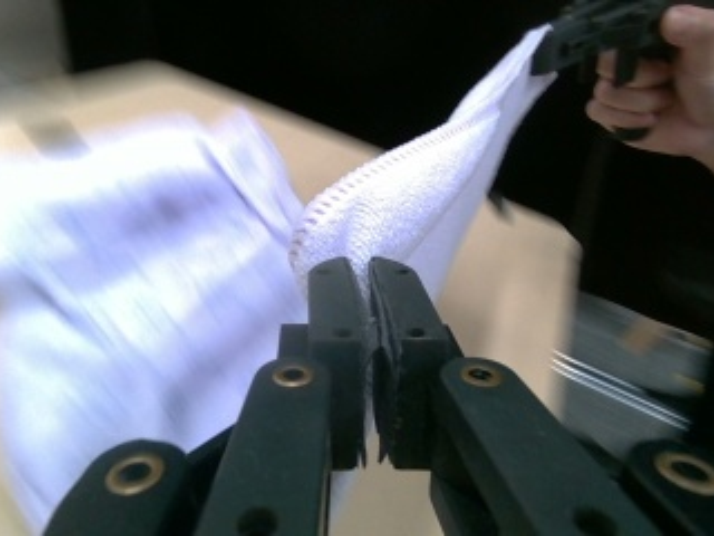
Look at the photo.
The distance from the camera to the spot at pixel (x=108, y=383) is 10.6 in.
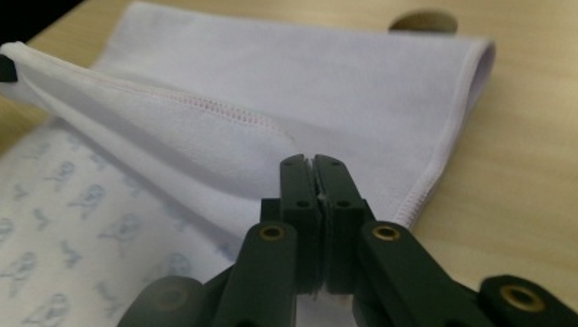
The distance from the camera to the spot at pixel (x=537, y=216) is 5.9 in.
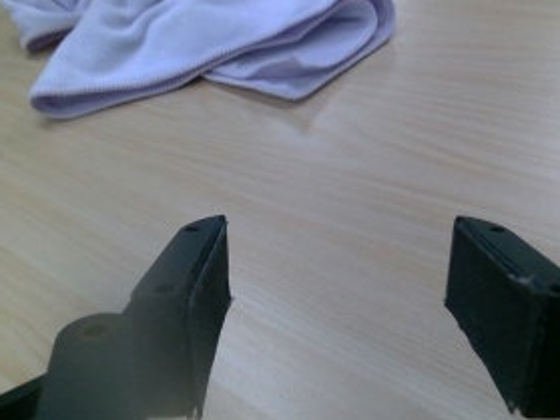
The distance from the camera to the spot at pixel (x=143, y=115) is 11.2 in.
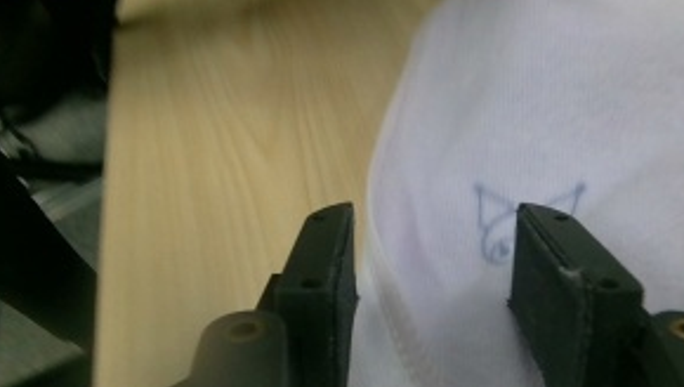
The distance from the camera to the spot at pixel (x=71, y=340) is 17.5 in.
